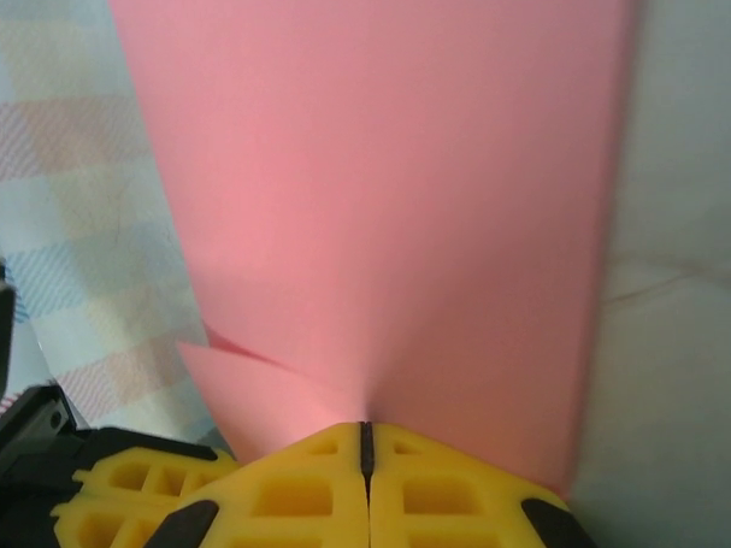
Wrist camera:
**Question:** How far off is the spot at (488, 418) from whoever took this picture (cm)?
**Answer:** 7.2 cm

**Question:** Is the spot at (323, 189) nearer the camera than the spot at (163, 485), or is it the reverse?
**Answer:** the spot at (323, 189)

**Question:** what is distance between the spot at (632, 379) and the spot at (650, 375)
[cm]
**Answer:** 0.2 cm

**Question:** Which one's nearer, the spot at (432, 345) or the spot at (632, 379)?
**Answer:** the spot at (632, 379)

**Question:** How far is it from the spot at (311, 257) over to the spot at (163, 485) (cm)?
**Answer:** 9.7 cm

